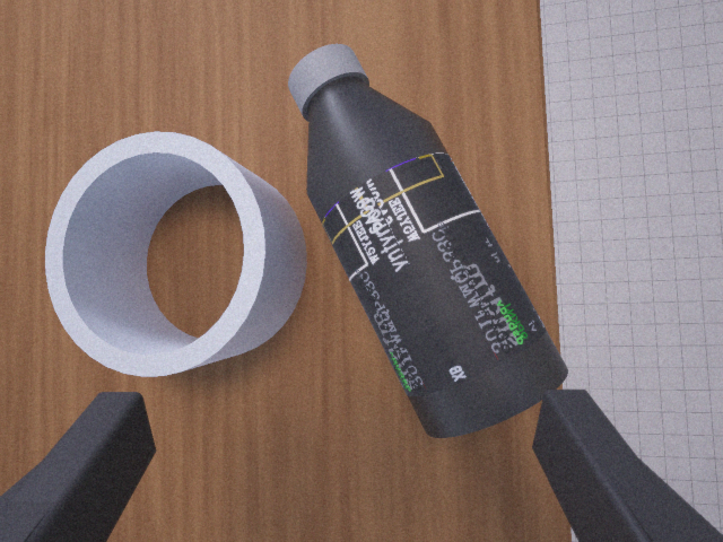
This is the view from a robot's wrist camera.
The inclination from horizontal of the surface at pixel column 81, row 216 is 90 deg.
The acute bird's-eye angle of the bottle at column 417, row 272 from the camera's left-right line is 63 deg.
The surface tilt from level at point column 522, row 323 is 44 deg.
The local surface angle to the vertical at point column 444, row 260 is 75 deg.
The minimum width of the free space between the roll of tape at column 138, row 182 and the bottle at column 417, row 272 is 15 mm.
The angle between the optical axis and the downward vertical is 11 deg.
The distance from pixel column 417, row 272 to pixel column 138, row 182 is 129 mm.
